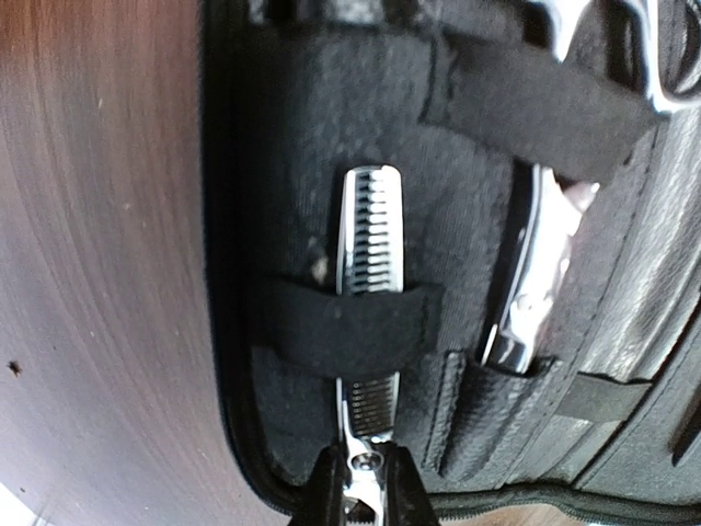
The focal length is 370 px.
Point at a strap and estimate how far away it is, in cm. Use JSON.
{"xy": [356, 339], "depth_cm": 7.0}
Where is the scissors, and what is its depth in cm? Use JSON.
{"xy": [559, 207], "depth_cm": 6.0}
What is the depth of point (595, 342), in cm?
7.9
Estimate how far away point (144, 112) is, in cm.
6.7
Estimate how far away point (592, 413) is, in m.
0.092
